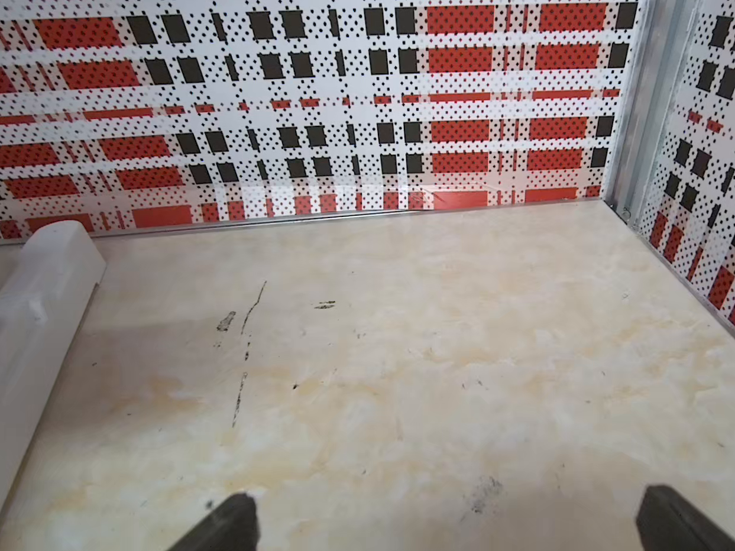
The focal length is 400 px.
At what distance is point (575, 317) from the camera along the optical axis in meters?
0.285

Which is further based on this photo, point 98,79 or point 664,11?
point 98,79

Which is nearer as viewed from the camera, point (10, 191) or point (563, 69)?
point (563, 69)

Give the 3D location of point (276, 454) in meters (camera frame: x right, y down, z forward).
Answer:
(-0.050, 0.097, 0.238)

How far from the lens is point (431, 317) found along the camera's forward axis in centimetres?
31.3

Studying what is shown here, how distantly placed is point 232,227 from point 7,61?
0.239 m

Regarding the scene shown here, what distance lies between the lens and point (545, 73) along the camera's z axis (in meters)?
0.413

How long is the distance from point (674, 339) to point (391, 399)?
210 millimetres

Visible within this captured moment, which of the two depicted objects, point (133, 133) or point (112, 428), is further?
point (133, 133)

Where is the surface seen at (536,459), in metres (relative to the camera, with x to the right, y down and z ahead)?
(0.094, 0.096, 0.202)

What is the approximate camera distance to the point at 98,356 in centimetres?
33.3

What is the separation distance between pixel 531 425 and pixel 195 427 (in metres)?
0.205

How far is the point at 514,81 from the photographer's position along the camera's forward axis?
42.2 centimetres

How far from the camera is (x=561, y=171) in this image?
45.8cm

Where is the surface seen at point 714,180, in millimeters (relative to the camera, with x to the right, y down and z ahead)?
(324, -85, 321)

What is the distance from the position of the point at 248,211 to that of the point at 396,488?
1.317 ft

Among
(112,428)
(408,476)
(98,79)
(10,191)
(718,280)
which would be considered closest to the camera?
(408,476)

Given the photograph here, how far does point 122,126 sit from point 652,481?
0.570m

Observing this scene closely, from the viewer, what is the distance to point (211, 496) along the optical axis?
0.737 feet

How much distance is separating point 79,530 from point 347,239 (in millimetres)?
285

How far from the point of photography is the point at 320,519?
0.202 meters

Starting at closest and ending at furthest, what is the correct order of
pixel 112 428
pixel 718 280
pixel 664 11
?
pixel 112 428, pixel 718 280, pixel 664 11

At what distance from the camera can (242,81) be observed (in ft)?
1.511
